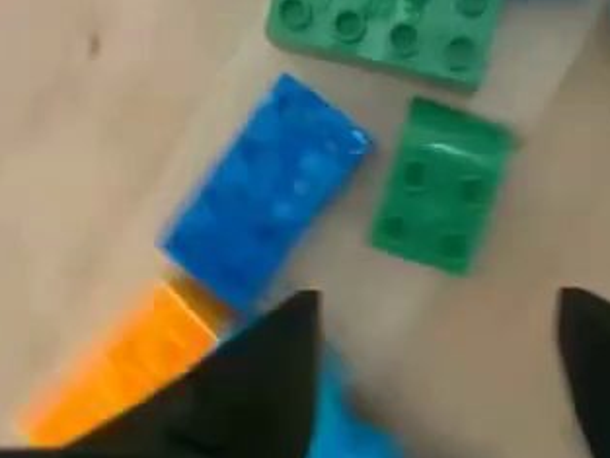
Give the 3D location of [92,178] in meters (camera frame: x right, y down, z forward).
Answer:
(-0.068, -0.017, 0.213)

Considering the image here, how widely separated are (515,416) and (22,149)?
0.597 ft

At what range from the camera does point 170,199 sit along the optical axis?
210 millimetres

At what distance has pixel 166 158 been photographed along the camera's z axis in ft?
0.684

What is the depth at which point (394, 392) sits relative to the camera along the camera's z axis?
0.670 ft

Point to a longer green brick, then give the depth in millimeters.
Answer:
[386, 14], 174 millimeters

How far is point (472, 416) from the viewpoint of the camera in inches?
7.91

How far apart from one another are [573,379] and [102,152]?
165mm

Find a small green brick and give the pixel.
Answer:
[435,182]

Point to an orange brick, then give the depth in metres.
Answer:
(121, 367), 0.197 metres

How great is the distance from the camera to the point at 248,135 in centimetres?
18.3

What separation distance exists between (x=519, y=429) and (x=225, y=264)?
0.107 metres

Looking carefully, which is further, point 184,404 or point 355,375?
point 355,375

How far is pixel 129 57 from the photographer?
0.207 m

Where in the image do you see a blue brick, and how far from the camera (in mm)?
(266, 193), 184 mm

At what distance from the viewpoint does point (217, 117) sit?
0.205 metres

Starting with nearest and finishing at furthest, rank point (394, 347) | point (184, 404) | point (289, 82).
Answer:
point (184, 404) → point (289, 82) → point (394, 347)

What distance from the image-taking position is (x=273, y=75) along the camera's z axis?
0.200 m

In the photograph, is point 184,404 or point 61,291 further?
point 61,291

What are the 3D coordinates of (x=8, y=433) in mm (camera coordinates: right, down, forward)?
(-98, 68, 226)

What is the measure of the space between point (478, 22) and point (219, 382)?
0.135m
